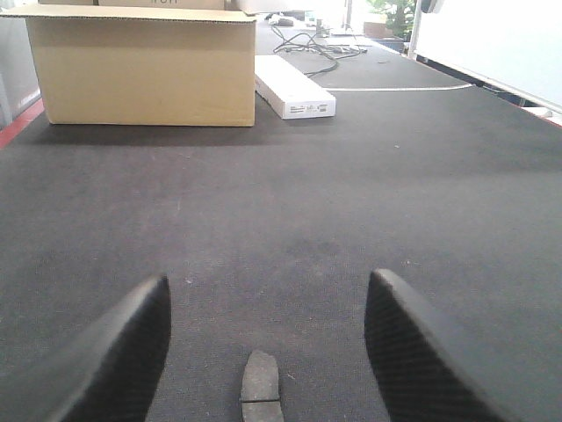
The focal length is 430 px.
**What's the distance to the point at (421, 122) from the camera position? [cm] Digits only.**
107.0

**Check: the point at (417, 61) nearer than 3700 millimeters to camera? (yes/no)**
yes

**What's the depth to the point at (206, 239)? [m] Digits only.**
0.585

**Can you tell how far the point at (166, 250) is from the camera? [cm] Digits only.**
56.1

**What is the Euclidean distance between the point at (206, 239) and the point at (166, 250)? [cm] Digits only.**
5.5

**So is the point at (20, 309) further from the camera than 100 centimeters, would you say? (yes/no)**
no

